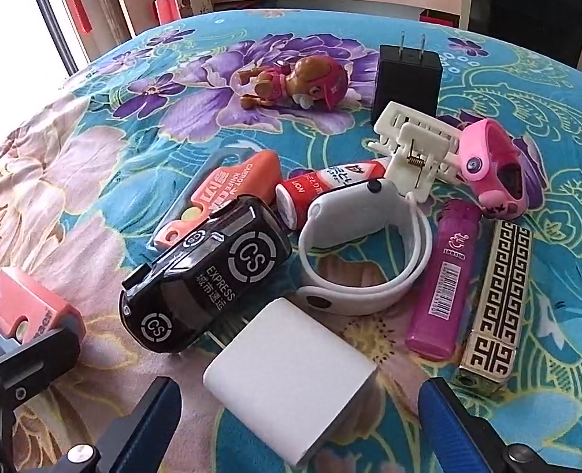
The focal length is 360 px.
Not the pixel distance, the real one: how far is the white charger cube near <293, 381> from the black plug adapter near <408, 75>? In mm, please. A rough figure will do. ~180 millimeters
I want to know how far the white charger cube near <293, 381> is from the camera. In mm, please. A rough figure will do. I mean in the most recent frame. Looks like 99 millimeters.
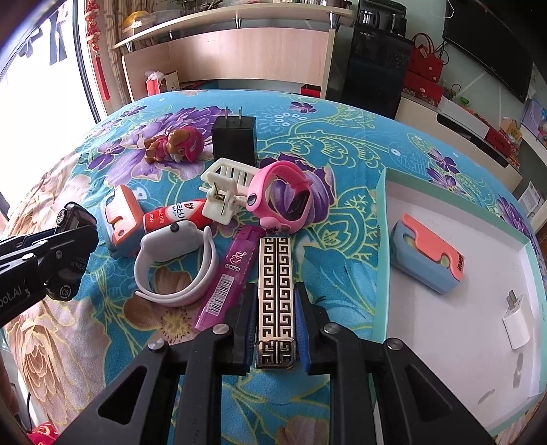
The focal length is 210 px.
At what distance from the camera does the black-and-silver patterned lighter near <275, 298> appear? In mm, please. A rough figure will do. Its depth is about 108 millimeters.
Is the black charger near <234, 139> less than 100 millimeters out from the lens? No.
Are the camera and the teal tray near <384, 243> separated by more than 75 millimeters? Yes.
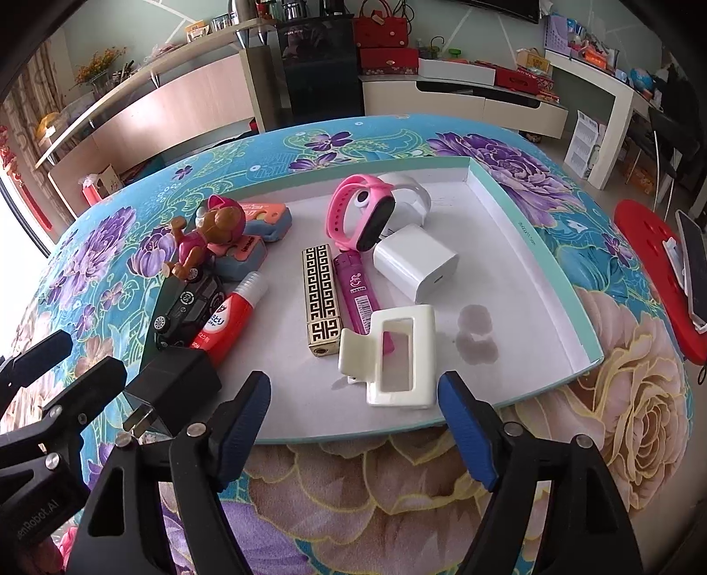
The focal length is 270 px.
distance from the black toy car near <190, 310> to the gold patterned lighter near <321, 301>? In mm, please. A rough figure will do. Around 93 millimeters, point to point.
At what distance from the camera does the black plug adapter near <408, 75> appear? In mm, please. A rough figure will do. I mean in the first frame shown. Around 188 millimeters.
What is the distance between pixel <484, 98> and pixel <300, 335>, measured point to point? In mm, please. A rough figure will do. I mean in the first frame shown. Close to 247 millimeters.
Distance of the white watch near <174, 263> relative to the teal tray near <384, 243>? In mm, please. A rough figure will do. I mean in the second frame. Around 146 millimeters.
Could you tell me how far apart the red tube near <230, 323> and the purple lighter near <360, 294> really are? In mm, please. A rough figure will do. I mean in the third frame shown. It's about 87 millimeters.
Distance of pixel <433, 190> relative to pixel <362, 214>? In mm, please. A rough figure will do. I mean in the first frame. Straight line: 63 millimeters.
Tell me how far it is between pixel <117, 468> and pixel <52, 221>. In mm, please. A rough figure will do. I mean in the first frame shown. It's about 194 millimeters.
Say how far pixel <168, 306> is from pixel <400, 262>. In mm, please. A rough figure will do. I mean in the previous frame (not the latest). Somewhere around 162 millimeters.
